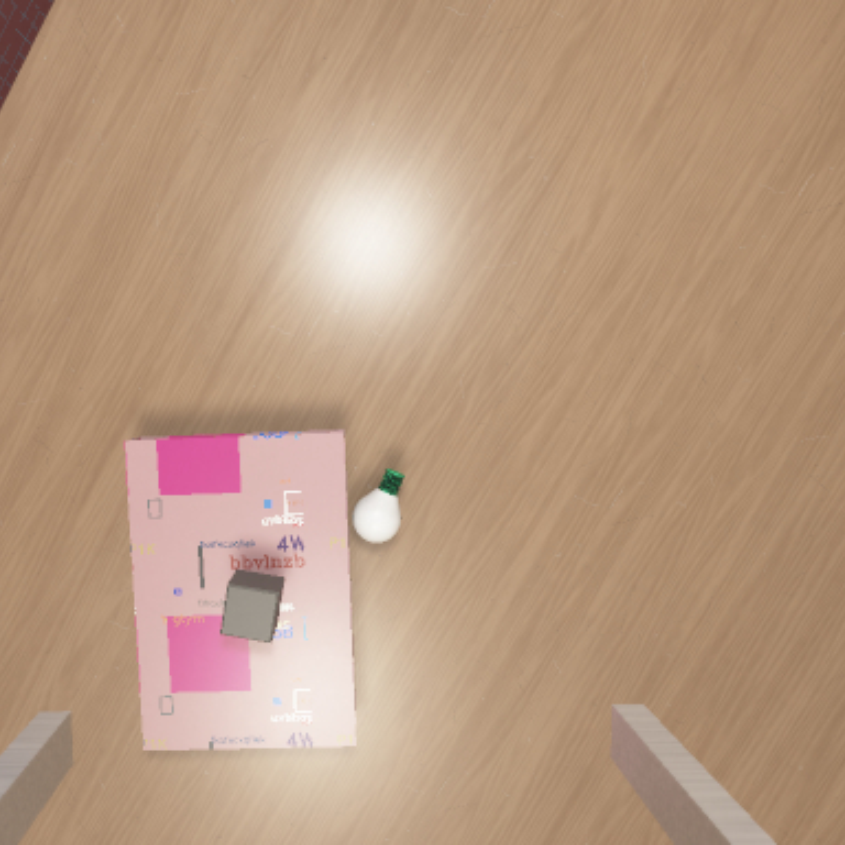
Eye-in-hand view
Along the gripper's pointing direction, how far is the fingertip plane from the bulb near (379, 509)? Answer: The bulb near (379, 509): 27.0 centimetres.
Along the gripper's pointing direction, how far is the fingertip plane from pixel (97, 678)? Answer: Pixel (97, 678): 30.4 centimetres.
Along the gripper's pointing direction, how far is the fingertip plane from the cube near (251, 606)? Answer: The cube near (251, 606): 24.3 centimetres.
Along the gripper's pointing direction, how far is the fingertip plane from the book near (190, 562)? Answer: The book near (190, 562): 27.6 centimetres.
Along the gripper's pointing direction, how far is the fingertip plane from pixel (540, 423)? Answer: Pixel (540, 423): 29.6 centimetres.
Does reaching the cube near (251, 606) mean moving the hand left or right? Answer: left
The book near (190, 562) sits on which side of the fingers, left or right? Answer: I'm going with left.
